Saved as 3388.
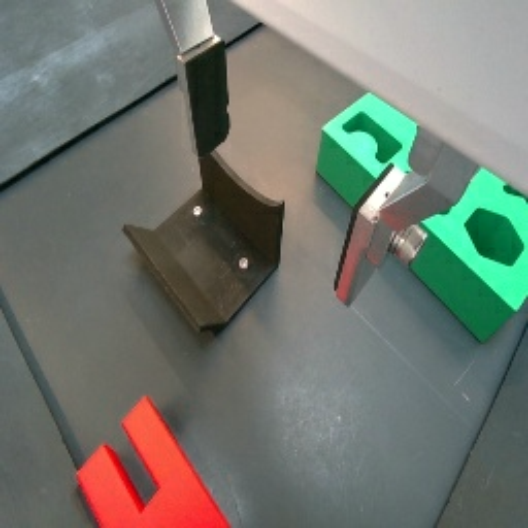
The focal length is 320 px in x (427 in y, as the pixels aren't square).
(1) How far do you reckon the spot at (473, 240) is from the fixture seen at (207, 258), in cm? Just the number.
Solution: 28.8
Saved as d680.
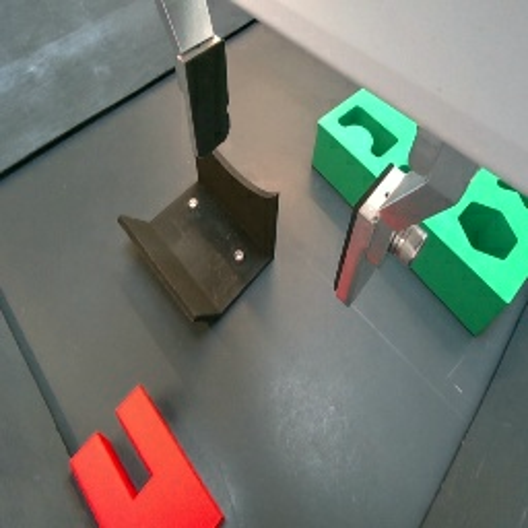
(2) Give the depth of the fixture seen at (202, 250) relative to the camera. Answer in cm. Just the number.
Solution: 33.8
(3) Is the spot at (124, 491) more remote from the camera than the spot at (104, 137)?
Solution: No.
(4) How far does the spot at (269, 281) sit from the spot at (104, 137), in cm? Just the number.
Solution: 27.0
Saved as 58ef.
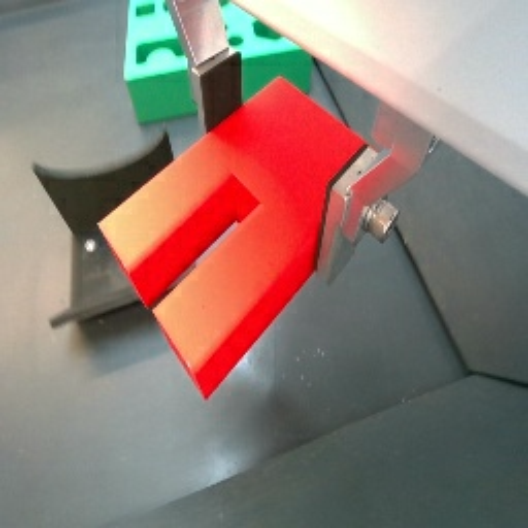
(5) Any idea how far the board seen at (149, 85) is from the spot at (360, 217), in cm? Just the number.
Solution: 34.8
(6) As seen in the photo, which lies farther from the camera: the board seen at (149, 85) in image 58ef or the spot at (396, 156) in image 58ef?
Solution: board seen at (149, 85) in image 58ef
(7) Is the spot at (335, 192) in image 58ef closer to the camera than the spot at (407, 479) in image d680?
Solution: Yes.
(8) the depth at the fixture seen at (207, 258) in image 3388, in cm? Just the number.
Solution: 33.8
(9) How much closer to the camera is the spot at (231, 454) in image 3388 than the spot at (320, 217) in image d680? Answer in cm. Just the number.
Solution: 10.7
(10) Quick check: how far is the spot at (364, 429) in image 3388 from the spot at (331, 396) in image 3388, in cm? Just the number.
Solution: 3.3
